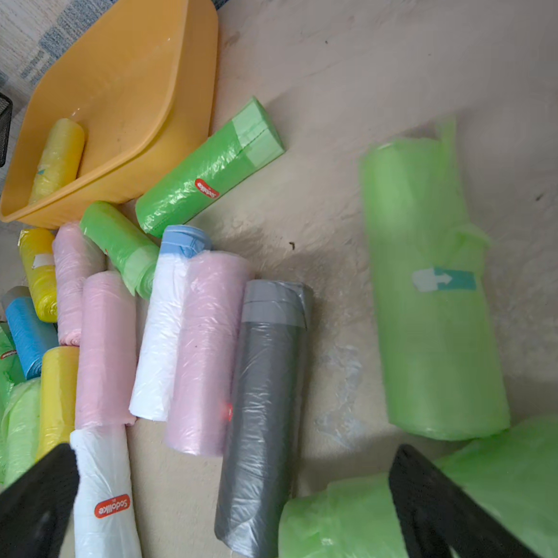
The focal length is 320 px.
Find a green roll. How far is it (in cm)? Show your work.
Location: (244, 146)
Edge pixels: (147, 232), (271, 122)
Apparent size = √((271 − 147)² + (232 − 122)²) = 166 px
True size ≈ 14.8 cm
Distance = focal length × true size ÷ apparent size = 320 × 14.8 ÷ 166 = 28.5 cm
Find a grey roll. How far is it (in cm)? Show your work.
Location: (256, 475)
Edge pixels: (232, 415), (297, 423)
Apparent size = √((297 − 232)² + (423 − 415)²) = 65 px
True size ≈ 4.0 cm
Distance = focal length × true size ÷ apparent size = 320 × 4.0 ÷ 65 = 19.7 cm
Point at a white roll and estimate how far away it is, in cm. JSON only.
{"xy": [106, 542], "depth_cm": 24.2}
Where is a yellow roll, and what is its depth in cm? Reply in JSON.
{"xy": [65, 144], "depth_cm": 48.5}
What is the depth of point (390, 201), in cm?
17.1
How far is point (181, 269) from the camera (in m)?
0.26
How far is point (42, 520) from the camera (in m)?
0.08
